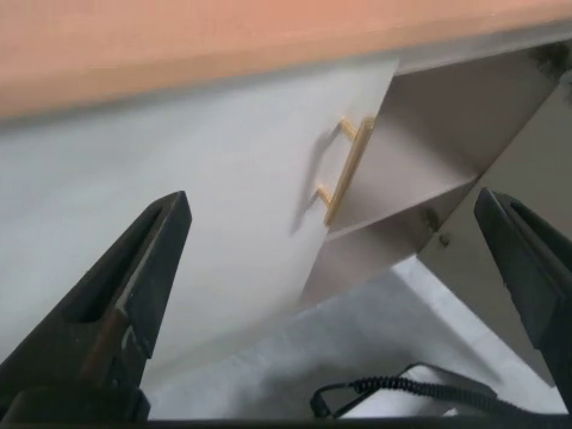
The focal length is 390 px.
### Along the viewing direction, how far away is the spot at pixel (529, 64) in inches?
About 22.7 in from the camera.

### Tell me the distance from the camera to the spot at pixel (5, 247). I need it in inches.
The camera is 8.3 in from the spot at pixel (5, 247).

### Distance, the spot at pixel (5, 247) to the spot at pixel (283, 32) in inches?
I get 7.1 in.

